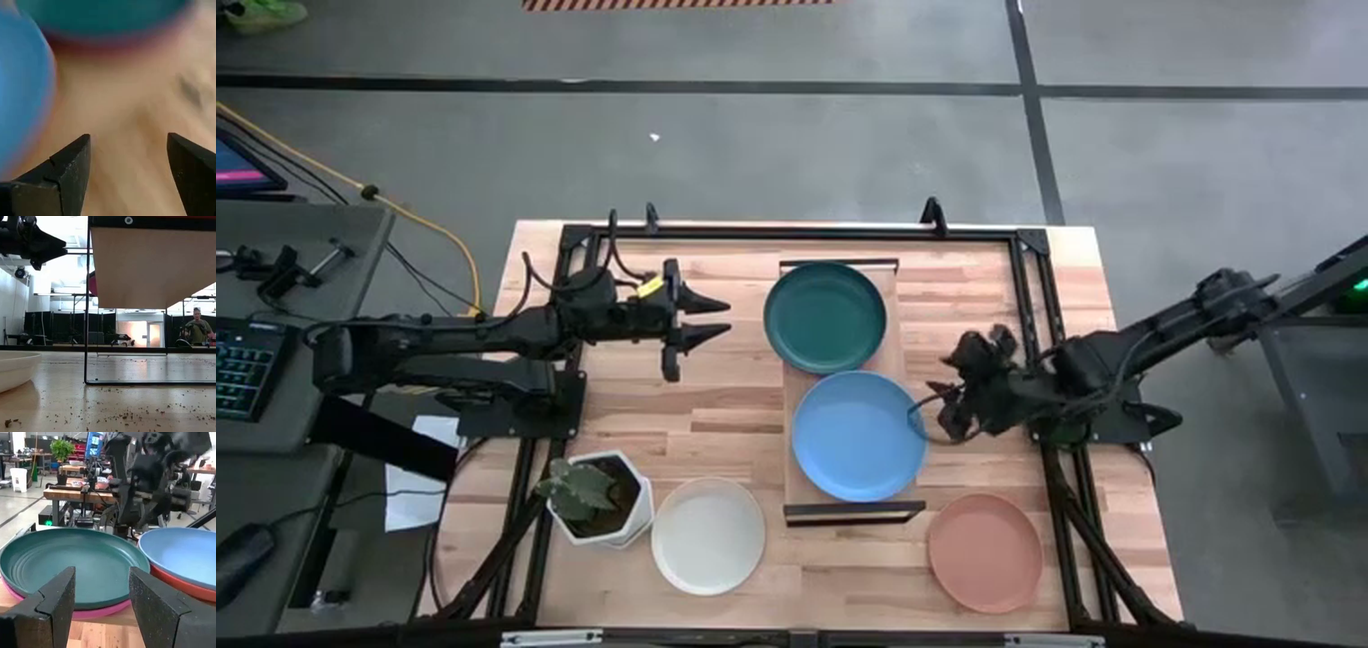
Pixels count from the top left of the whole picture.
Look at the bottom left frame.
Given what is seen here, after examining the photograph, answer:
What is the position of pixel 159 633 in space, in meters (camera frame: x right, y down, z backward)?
(0.019, 0.035, -0.074)

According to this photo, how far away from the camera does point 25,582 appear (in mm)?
229

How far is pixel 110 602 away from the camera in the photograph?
0.625 feet

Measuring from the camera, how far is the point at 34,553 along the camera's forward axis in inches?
11.27

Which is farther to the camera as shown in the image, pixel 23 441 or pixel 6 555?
pixel 23 441

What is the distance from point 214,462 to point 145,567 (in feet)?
14.138

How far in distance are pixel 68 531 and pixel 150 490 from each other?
0.206m

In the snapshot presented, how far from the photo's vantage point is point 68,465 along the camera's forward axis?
205.0 cm

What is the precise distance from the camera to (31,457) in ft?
16.784

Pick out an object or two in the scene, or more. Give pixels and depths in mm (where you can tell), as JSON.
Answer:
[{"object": "red plate", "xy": [194, 593]}, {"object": "pink plate", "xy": [93, 613], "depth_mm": 187}]

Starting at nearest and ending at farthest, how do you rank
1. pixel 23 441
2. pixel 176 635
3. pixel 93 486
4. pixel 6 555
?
pixel 176 635, pixel 6 555, pixel 93 486, pixel 23 441

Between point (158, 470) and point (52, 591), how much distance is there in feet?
1.267

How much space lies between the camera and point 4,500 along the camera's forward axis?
403.9 cm

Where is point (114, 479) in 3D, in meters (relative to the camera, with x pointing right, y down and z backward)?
(0.013, -0.141, -0.459)

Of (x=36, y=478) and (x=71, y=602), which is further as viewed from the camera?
(x=36, y=478)

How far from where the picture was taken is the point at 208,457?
3.782m

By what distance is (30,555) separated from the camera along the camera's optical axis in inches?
10.94

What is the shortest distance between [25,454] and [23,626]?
5.884 meters
